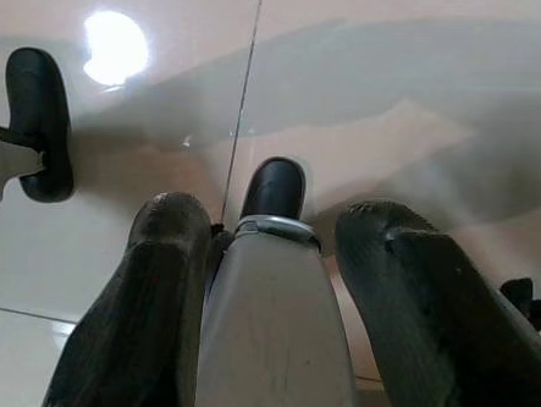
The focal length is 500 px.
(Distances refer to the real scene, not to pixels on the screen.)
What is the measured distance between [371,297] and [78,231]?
0.608m

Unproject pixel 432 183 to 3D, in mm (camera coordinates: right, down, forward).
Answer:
(196, -24, 614)

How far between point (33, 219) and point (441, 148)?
52.2 cm

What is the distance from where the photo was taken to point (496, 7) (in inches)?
22.20

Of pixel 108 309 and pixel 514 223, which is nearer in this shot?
pixel 108 309

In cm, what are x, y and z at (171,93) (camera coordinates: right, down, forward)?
(-12.0, -13.4, 59.1)

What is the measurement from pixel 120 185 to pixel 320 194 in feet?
0.828

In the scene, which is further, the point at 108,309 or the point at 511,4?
the point at 511,4

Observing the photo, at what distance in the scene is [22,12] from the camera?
1.862ft

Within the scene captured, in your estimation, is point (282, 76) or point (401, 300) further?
point (282, 76)

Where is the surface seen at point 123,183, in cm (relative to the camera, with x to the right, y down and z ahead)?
(-18.6, -2.5, 61.8)

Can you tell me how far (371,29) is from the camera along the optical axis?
57.3 cm

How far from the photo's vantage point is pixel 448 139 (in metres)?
0.602

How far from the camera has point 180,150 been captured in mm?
607

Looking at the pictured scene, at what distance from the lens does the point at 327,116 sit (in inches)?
23.50

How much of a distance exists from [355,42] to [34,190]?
421 mm

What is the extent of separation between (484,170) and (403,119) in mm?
116

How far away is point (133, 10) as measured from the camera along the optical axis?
0.569 m

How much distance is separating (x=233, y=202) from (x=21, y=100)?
27.8 centimetres

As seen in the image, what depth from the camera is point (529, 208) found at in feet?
2.035

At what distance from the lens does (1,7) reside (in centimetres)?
56.6
